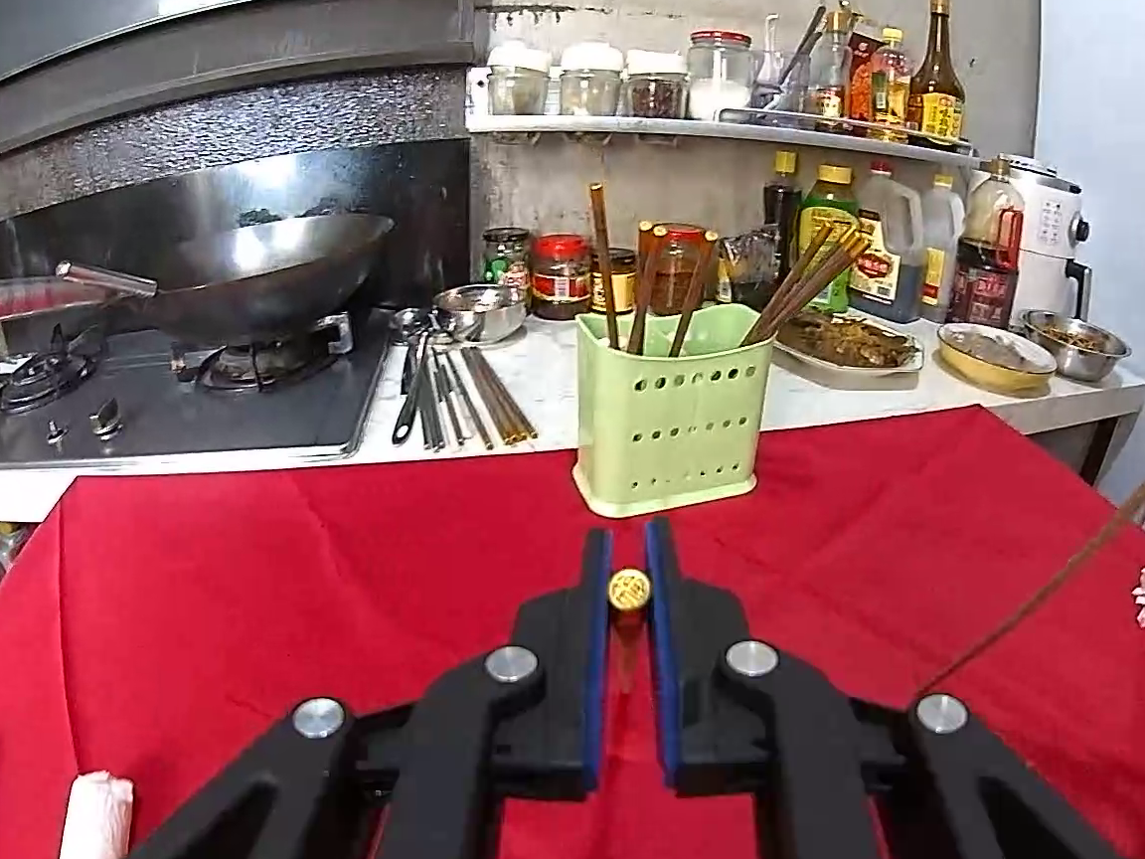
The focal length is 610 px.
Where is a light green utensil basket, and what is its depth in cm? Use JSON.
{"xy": [669, 432], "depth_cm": 44.1}
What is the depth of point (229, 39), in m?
0.616
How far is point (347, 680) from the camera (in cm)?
29.7
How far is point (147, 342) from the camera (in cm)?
72.9
